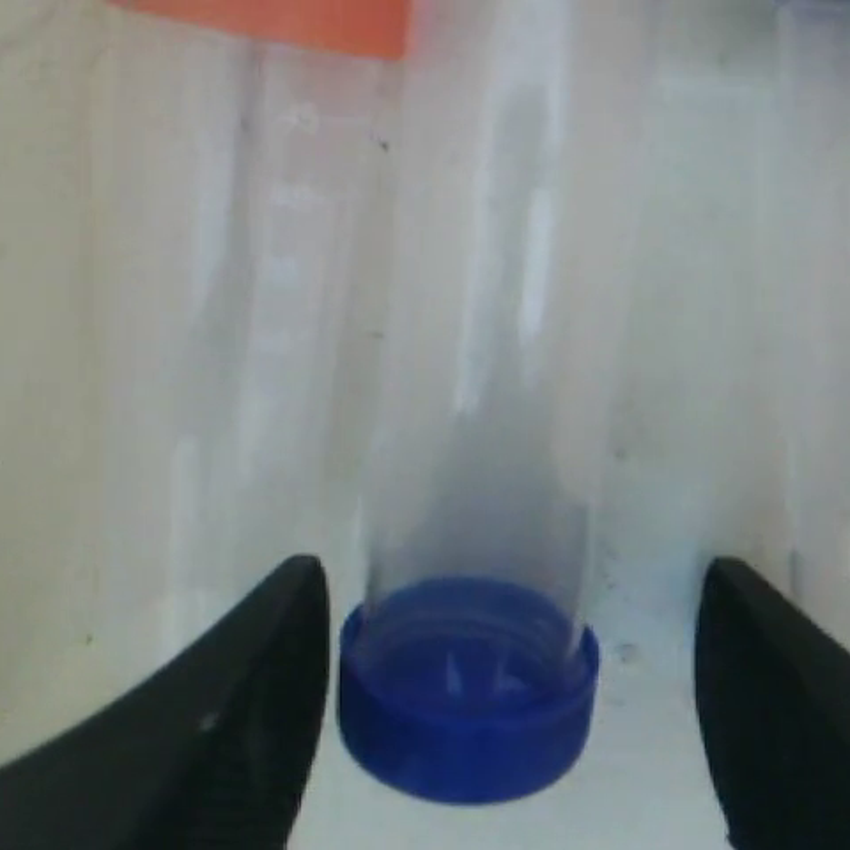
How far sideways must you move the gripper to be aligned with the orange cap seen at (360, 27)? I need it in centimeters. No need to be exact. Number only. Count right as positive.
-2

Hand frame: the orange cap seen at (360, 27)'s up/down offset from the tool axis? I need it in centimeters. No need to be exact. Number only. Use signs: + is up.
8

